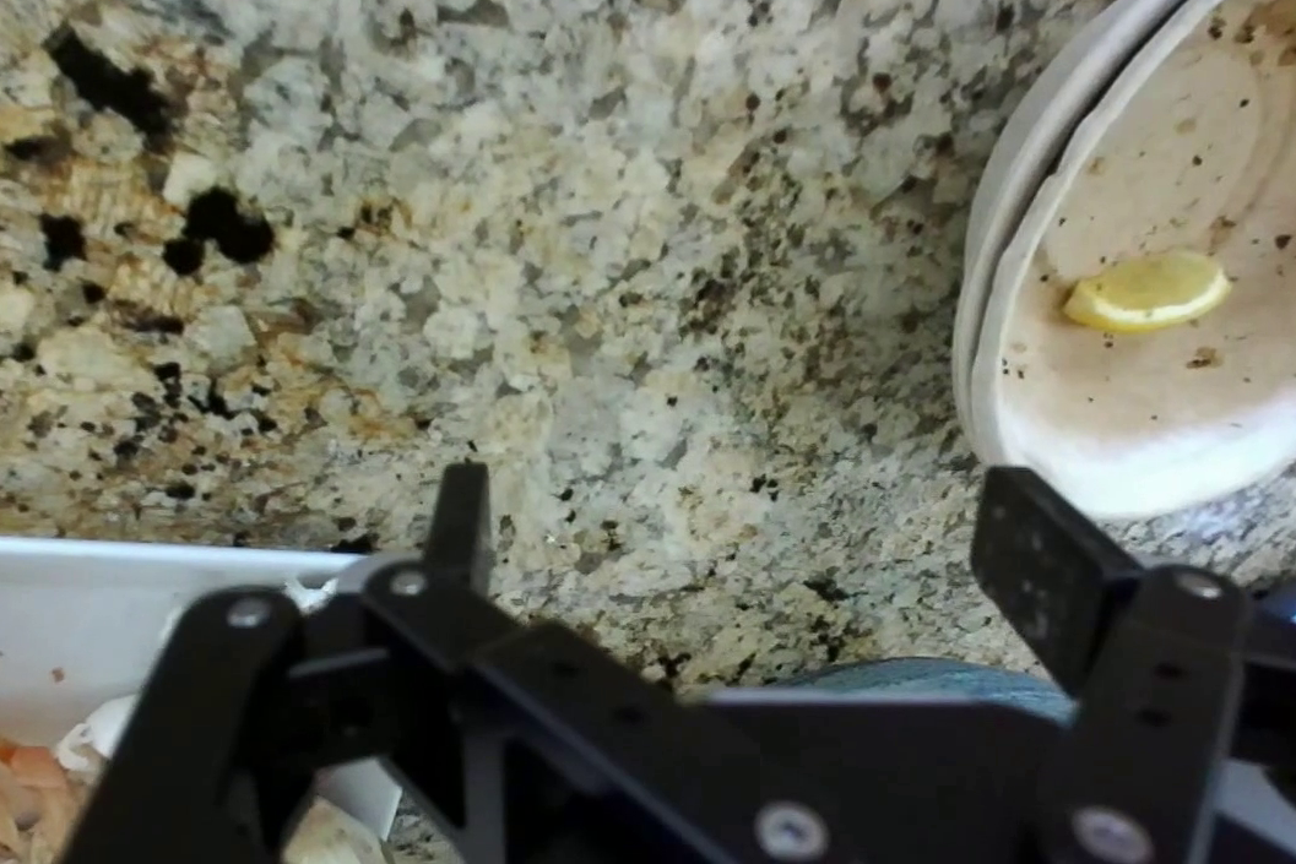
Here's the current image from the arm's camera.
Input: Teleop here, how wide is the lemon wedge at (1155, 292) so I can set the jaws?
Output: approximately 2.7 centimeters
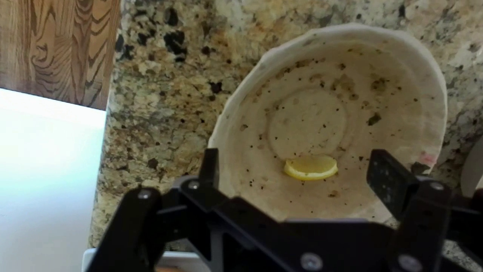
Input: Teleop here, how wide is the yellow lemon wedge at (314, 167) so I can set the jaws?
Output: approximately 2.5 centimeters
